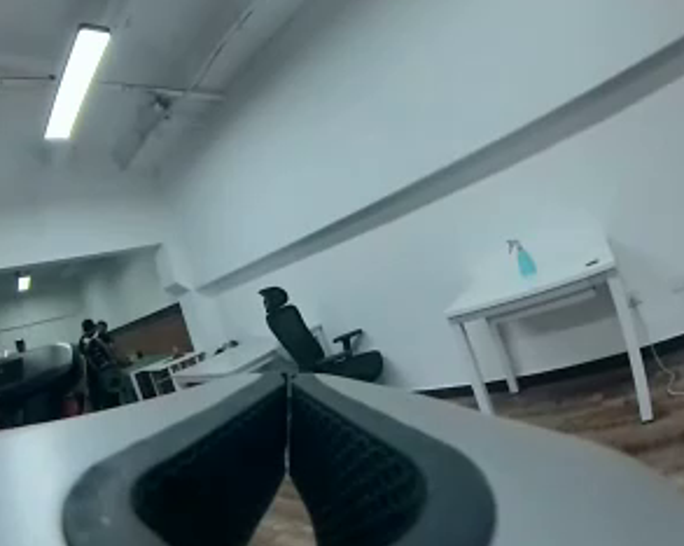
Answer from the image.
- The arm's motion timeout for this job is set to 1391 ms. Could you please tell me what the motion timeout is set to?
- 1391 ms
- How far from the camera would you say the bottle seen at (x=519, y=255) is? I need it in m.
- About 1.73 m.
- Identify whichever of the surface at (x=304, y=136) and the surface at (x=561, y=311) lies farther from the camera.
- The surface at (x=304, y=136).
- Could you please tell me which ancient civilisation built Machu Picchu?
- Machu Picchu was built by the Inca.
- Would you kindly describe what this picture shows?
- A tilted view from a gripper shows an office-like room with white walls, a spray bottle on a white table, a black office chair, more tables and people in the background.
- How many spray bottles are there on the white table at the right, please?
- Just one
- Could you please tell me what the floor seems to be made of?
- Wood or wood-look planks
